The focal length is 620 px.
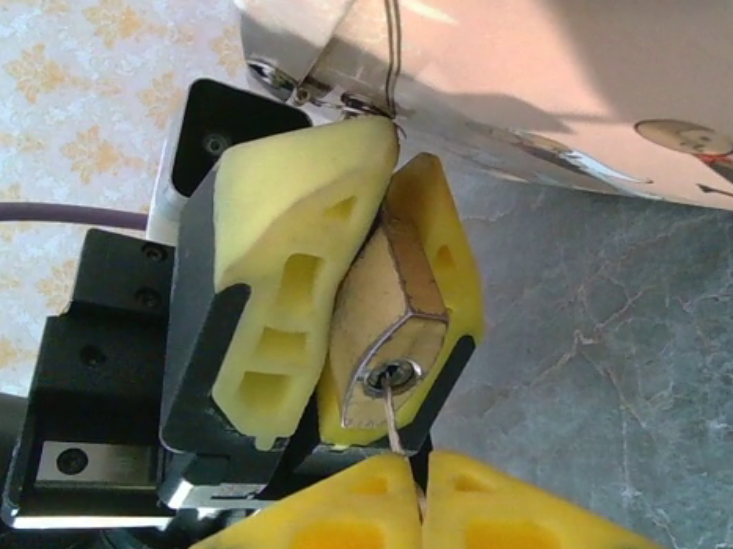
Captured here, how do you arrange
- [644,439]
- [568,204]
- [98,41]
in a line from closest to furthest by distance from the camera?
[644,439] → [568,204] → [98,41]

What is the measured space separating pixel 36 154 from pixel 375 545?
0.683m

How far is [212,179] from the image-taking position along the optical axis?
0.126 m

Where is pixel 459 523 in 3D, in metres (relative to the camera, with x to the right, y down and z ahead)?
(0.011, 0.029, 0.071)

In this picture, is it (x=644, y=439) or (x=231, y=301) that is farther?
(x=644, y=439)

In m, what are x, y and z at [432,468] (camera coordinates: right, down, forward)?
(0.009, 0.027, 0.085)

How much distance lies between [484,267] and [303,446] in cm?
17.6

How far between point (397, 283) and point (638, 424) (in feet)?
0.342

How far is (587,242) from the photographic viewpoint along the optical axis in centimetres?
20.3

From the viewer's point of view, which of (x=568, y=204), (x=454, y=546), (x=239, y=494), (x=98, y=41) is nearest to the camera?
(x=454, y=546)

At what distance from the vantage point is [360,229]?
10.7cm

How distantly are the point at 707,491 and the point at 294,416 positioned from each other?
0.097 meters

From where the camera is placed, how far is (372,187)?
0.105 m

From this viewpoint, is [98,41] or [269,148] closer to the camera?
[269,148]

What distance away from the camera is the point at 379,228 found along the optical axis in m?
0.108

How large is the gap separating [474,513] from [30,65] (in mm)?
711

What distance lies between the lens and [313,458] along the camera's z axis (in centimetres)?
13.6

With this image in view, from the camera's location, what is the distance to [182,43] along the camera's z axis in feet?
2.186

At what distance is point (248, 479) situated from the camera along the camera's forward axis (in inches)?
5.13

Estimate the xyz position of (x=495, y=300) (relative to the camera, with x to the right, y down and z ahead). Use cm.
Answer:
(5.8, 1.2, 27.3)

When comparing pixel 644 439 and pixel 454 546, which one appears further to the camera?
pixel 644 439

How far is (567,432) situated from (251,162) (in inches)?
5.53

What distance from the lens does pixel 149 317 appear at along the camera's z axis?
157 mm
